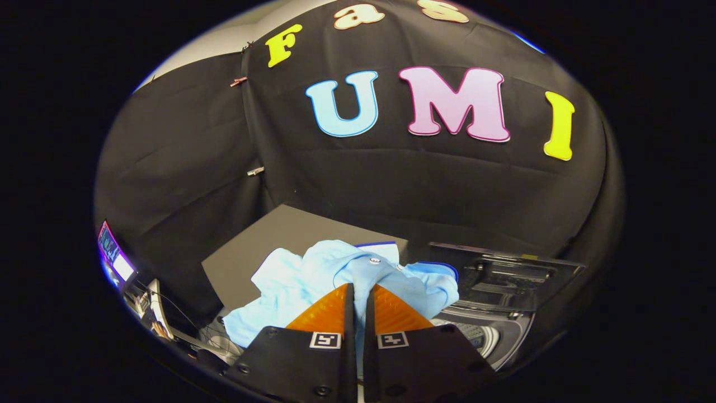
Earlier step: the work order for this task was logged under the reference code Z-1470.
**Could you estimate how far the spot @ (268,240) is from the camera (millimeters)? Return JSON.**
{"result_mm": 368}

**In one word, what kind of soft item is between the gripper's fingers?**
Cloth

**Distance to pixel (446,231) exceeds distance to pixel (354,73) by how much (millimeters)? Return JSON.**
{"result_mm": 275}

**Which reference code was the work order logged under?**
The work order was logged under Z-1470.

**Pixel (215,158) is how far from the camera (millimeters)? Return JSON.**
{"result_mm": 732}

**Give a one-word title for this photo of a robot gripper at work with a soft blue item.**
Laundry

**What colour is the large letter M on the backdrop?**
Light purple or pink

